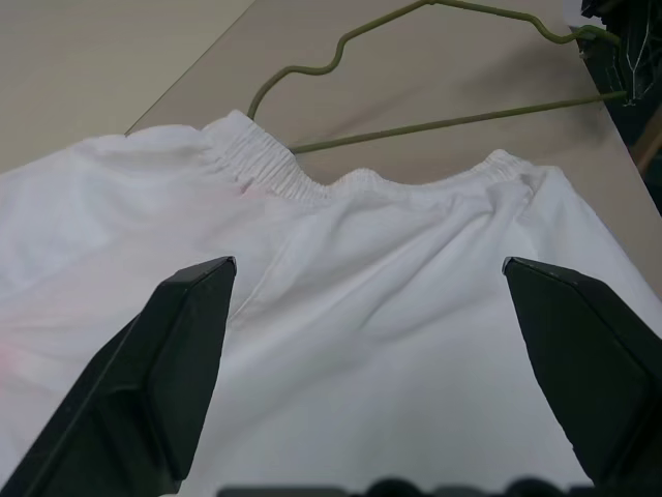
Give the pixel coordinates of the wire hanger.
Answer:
(444, 123)

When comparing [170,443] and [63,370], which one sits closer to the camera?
[170,443]

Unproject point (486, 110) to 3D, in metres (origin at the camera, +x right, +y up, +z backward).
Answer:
(0.131, 0.117, -0.337)

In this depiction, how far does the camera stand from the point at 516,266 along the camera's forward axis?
0.321 feet

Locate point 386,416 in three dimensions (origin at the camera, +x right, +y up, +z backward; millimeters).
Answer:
(23, -67, -163)

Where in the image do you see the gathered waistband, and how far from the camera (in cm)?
[268,171], 25.3 cm

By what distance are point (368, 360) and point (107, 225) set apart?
0.558 feet

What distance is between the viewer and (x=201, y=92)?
1.220 ft

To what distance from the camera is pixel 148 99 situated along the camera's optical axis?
0.366 meters

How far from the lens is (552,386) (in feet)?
0.275

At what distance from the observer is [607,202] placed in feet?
0.838

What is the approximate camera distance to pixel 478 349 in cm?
18.2

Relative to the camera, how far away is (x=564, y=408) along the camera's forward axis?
0.262ft

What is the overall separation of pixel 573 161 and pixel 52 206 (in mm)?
349

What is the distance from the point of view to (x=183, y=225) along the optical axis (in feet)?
0.761

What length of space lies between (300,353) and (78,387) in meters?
0.123

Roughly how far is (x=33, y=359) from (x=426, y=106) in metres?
0.317

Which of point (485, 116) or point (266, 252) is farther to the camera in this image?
point (485, 116)

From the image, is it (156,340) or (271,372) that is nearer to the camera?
(156,340)
